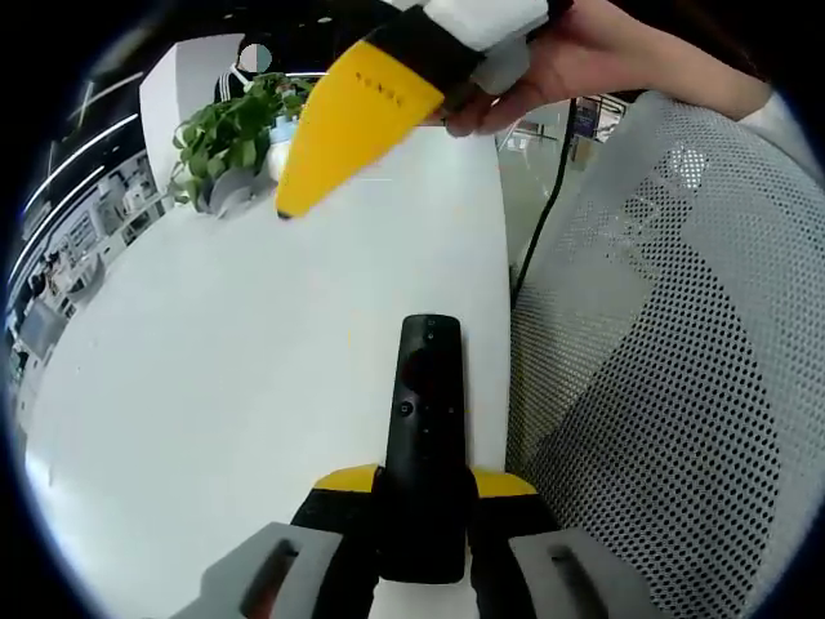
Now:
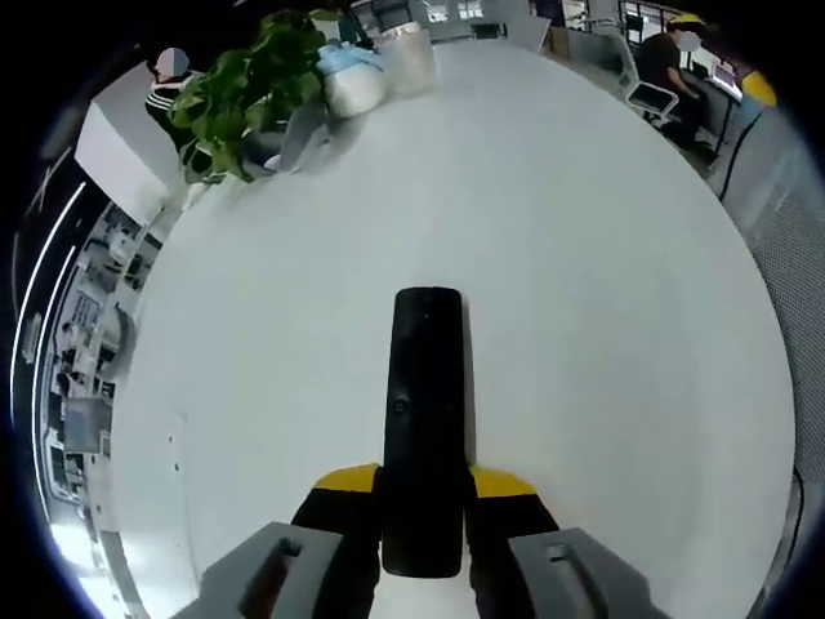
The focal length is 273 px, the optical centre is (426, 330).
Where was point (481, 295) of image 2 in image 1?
[202, 320]
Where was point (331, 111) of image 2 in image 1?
[268, 173]
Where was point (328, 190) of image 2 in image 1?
[217, 237]
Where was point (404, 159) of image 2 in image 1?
[258, 227]
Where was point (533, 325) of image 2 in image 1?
[204, 342]
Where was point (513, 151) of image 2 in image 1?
[311, 231]
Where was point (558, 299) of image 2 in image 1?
[224, 333]
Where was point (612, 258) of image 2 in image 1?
[278, 315]
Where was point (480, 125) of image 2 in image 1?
[323, 207]
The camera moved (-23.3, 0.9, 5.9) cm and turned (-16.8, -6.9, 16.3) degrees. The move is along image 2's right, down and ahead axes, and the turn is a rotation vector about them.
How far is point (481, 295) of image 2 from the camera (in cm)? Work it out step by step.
Match in image 1: (202, 320)
Lens distortion: too large to triangulate
Estimated depth ≈ 16.4 cm
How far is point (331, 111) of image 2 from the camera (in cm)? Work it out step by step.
Match in image 1: (268, 173)
Lens distortion: too large to triangulate
Estimated depth ≈ 33.1 cm
